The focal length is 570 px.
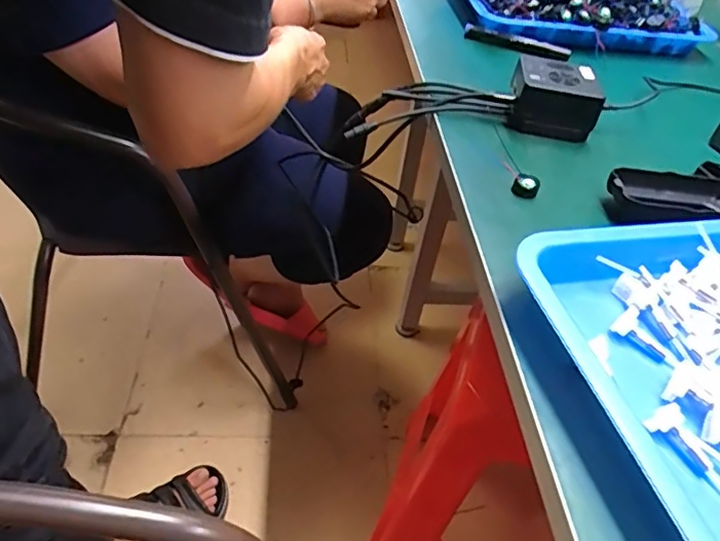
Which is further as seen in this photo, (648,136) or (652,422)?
(648,136)

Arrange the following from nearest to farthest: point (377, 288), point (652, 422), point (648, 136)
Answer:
1. point (652, 422)
2. point (648, 136)
3. point (377, 288)

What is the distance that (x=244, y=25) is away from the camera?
0.291 metres

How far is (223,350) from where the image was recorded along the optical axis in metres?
1.332

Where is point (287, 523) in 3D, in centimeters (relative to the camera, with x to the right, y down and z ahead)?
(-13.1, 45.2, 102.6)

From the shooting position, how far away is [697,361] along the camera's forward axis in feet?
1.119

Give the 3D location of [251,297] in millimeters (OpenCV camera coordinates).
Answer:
(-233, 58, 1225)

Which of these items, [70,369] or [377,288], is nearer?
[70,369]

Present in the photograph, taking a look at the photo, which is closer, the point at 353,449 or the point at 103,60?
the point at 103,60

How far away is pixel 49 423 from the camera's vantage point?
0.583 metres

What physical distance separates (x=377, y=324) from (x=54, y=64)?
89.4cm

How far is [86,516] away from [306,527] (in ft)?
2.388

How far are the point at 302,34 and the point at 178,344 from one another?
923mm

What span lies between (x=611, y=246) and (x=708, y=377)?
0.342 feet

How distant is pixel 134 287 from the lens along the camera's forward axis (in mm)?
1385

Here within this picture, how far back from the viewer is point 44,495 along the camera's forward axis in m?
0.358

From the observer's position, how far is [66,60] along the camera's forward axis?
0.662 m

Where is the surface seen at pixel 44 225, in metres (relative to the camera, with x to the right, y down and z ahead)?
(-0.492, -0.070, 0.893)

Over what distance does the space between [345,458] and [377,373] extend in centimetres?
21.1

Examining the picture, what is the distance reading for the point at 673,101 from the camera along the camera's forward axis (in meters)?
0.646

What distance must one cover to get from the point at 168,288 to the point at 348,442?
60.9cm

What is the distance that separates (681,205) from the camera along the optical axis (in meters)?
0.484

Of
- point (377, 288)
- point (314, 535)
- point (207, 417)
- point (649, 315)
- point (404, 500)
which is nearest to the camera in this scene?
point (649, 315)
